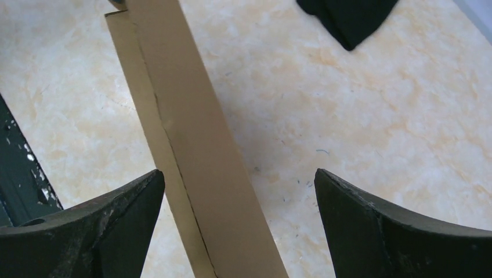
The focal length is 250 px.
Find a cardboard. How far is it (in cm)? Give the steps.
Location: (221, 222)
Endpoints: (154, 159), (228, 130)
Size in pixels = √((228 − 154)² + (159 − 130)²) = 79 px
Actual size ≈ 5.7 cm
Distance from the camera = focal length × actual size ÷ size in pixels = 250 × 5.7 ÷ 79 = 18.0 cm
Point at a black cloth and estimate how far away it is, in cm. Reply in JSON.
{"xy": [351, 18], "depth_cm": 39.9}
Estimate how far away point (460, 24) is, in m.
0.42
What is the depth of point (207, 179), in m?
0.17
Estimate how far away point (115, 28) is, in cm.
20.3
